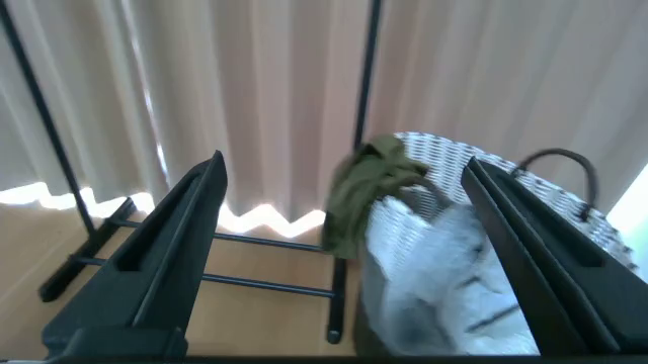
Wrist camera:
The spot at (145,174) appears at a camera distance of 40 inches.
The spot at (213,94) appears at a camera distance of 35 inches.
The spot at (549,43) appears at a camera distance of 33 inches.
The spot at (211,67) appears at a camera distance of 33 inches.
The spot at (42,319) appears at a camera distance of 30 inches.
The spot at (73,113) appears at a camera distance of 36 inches.
